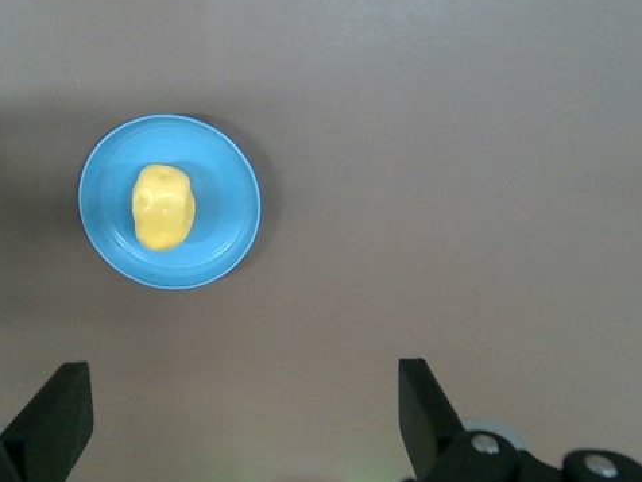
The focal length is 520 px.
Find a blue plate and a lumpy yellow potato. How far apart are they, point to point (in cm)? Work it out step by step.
Blue plate: pixel (182, 142), depth ≈ 56.4 cm
Lumpy yellow potato: pixel (163, 203), depth ≈ 53.6 cm
Gap across the image ≈ 6.6 cm
Depth gap = 56.4 - 53.6 = 2.8 cm
Distance = √(gap across the image² + depth gap²) = √(6.6² + 2.8²) = 7.2 cm
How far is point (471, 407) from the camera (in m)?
0.653
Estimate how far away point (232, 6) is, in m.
0.534
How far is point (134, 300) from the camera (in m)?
0.624
